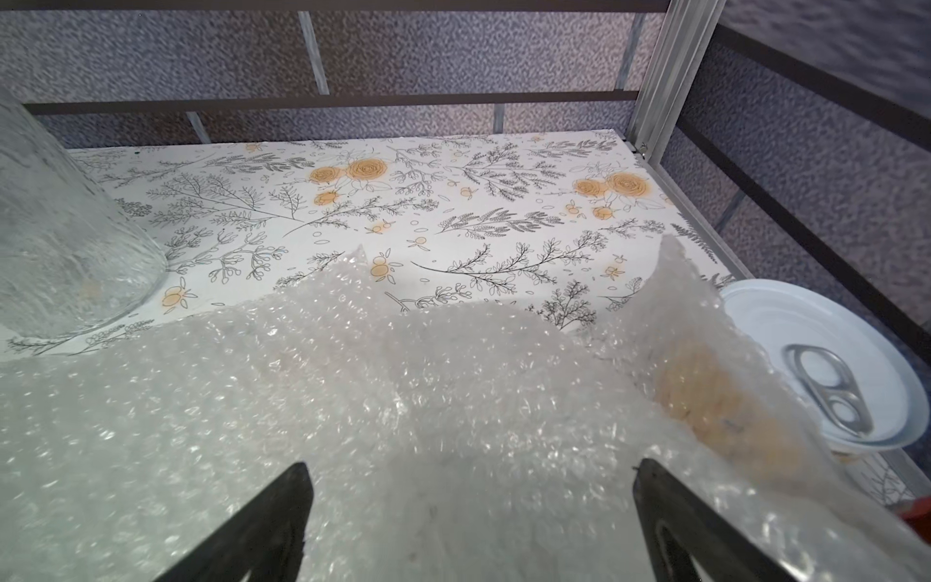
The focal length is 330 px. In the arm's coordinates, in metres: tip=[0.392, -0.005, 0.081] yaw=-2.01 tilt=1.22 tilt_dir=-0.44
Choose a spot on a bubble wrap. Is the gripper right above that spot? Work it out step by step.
Bubble wrap: at (470, 437)
Spot straight below the gripper: (470, 528)
Gap right in the image ≈ 0.000 m
Gap up in the image ≈ 0.035 m
Image right, in the arm's axes = (cos(yaw), sin(yaw)) = (cos(-2.01), sin(-2.01)) = (-0.425, -0.905)
Image up, in the arm's axes = (-sin(yaw), cos(yaw)) = (0.905, -0.425)
Move = gap right × image right + gap up × image up = 0.000 × (-0.425, -0.905) + 0.035 × (0.905, -0.425) = (0.032, -0.015) m
New position = tip + move = (0.392, -0.005) + (0.032, -0.015) = (0.424, -0.020) m
Distance to move = √(0.032² + (-0.015)²) = 0.035 m
Lined up (within 0.02 m)? 0.035 ≥ 0.02, so no
